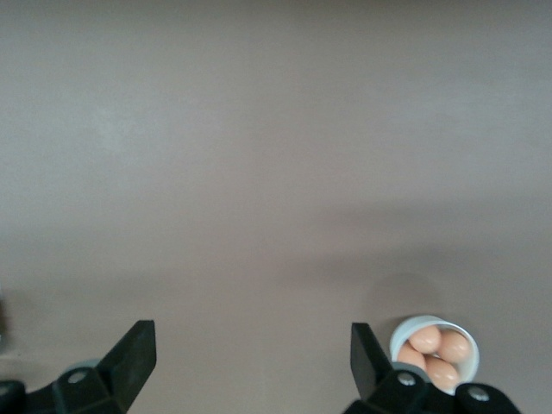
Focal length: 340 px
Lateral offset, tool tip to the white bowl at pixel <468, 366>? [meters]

right: 0.281 m

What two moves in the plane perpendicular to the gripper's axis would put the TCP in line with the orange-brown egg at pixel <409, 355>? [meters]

right: 0.196 m, then down: 0.178 m

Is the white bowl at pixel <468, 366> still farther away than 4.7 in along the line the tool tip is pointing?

yes

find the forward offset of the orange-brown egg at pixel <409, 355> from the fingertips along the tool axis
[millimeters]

approximately 276 mm

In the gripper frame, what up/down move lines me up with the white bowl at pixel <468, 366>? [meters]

down: 0.197 m

